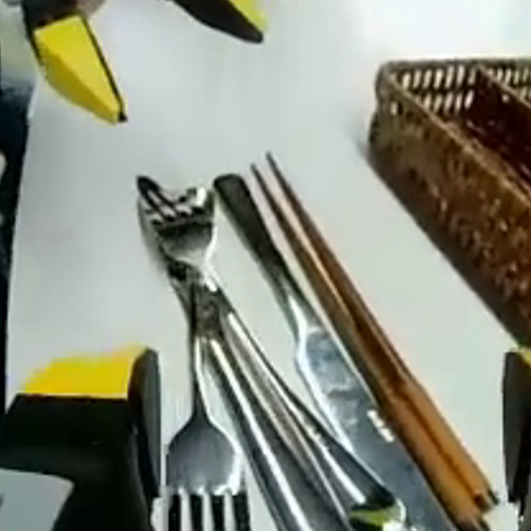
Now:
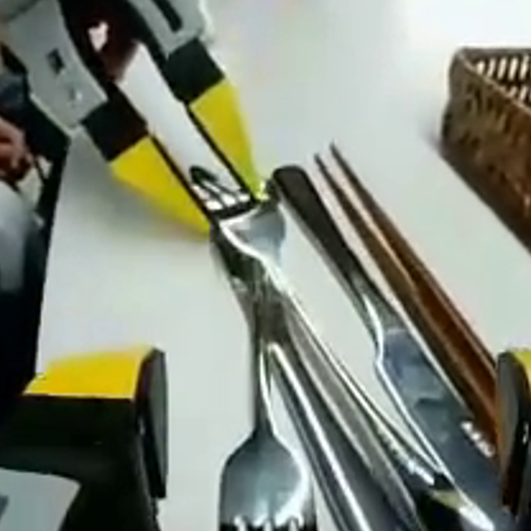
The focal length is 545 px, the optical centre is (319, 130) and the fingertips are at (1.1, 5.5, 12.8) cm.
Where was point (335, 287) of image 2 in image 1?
[265, 288]
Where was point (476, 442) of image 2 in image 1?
[379, 429]
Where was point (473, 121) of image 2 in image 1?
[396, 131]
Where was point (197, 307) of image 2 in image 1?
[145, 304]
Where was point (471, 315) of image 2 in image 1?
[381, 315]
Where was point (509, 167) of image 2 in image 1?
[428, 173]
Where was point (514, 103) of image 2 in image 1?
[431, 117]
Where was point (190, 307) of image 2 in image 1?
[138, 304]
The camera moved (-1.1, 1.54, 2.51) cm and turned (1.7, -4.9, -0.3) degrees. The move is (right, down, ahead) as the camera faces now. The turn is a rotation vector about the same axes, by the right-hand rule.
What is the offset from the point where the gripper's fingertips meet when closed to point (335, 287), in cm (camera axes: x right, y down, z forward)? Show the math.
Same point in image 1: (265, 288)
Lens distortion: too large to triangulate
Depth ≈ 20.3 cm
Right of the camera ≈ 0.6 cm
Down from the camera ≈ 6.1 cm
From the fingertips = (right, down, depth) − fingertips = (0.6, 6.1, 20.3) − (1.1, 5.5, 12.8) = (-0.5, 0.6, 7.5) cm
Between the fingers? no
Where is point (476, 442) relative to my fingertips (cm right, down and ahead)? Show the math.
Same point in image 1: (379, 429)
Lens distortion: too large to triangulate
Depth ≈ 14.1 cm
Right of the camera ≈ 4.8 cm
Down from the camera ≈ 9.6 cm
From the fingertips = (right, down, depth) − fingertips = (4.8, 9.6, 14.1) − (1.1, 5.5, 12.8) = (3.7, 4.1, 1.3) cm
Between the fingers? no
